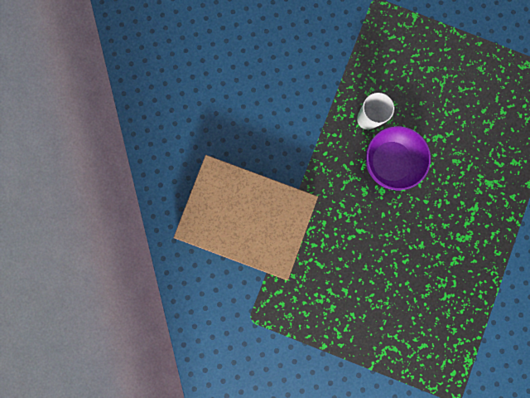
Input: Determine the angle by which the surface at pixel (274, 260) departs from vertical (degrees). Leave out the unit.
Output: 90
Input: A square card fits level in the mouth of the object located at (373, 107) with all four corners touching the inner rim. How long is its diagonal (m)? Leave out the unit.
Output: 0.046
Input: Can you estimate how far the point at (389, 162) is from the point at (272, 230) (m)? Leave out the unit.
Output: 0.230
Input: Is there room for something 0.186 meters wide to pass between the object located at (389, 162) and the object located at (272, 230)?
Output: no
